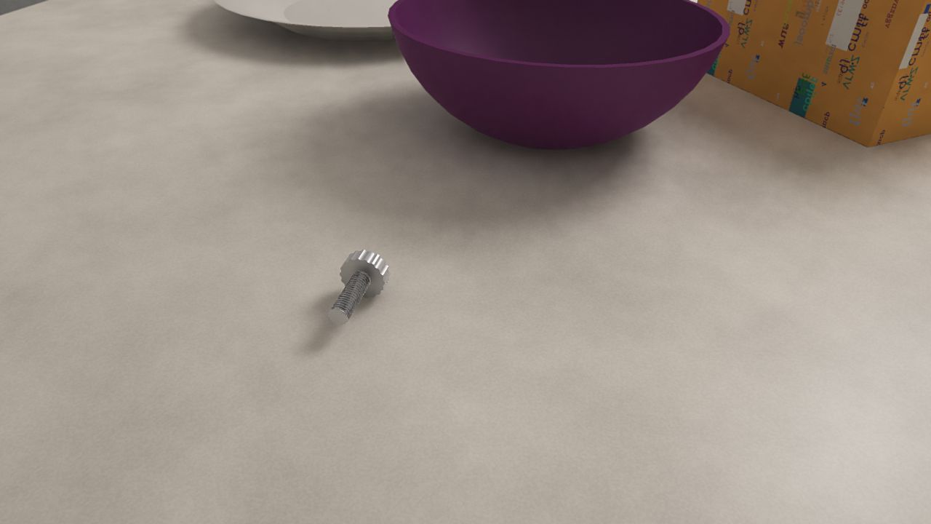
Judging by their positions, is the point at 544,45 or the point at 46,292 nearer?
the point at 46,292

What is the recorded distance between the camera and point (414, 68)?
0.275 meters

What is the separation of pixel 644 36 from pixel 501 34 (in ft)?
0.242

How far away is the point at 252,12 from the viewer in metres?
0.427

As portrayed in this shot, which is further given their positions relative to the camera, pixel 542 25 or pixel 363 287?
pixel 542 25

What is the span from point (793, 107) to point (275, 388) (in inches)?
11.43

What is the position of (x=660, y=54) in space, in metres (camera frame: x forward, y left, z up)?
(0.325, -0.096, 0.102)

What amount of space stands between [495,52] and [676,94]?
0.398ft

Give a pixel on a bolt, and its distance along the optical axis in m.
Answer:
(359, 282), 0.194 m

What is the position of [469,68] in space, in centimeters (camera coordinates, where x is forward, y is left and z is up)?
(24.5, -0.1, 7.1)

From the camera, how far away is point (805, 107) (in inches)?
12.86

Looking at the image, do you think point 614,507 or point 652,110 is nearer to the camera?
point 614,507

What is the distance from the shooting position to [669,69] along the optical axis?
243 millimetres

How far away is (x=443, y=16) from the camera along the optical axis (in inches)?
13.19

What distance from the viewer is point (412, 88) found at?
0.355m

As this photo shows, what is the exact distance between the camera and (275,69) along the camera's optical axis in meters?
0.377

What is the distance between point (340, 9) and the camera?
1.552 feet

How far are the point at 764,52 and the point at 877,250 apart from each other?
0.153m
